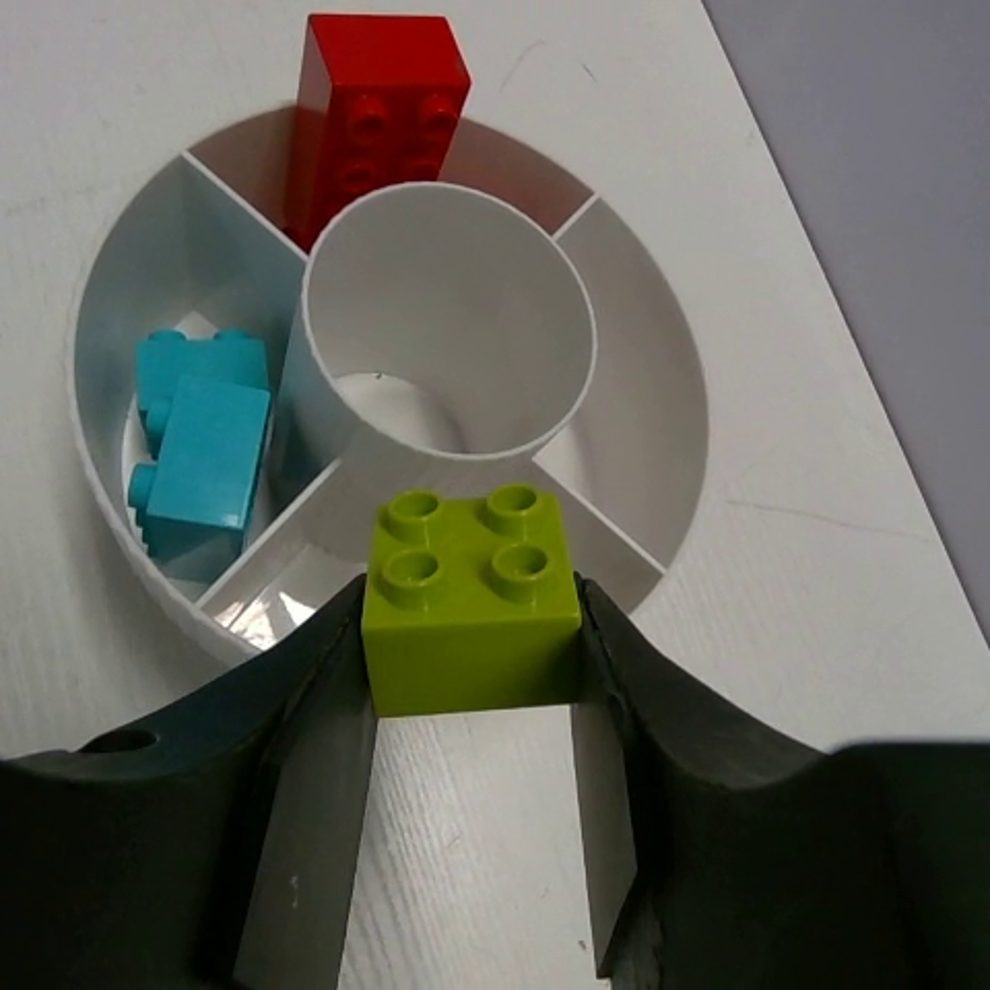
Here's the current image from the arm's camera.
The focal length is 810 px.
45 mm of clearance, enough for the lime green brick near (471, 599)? Yes
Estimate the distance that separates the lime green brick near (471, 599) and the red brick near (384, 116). 110 mm
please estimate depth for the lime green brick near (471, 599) 123 mm
